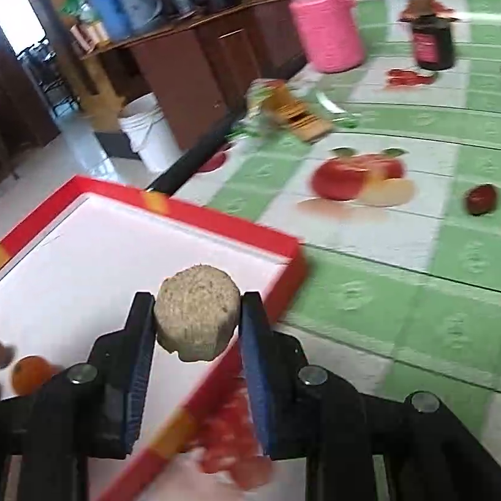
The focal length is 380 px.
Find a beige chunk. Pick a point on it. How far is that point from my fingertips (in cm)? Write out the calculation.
Where the fingertips would meet: at (197, 313), depth ≈ 12.9 cm
Beige chunk: at (196, 310), depth ≈ 10.9 cm
Ahead = object depth − fingertip depth = 10.9 − 12.9 = -2.0 cm
Right of the fingertips ≈ 0.0 cm
Down from the fingertips ≈ -0.7 cm
Straight-line distance = √(ahead² + right² + down²) = √((-2.0)² + 0.0² + (-0.7)²) = 2.1 cm
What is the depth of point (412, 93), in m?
0.34
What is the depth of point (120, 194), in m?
0.34
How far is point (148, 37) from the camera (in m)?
1.48
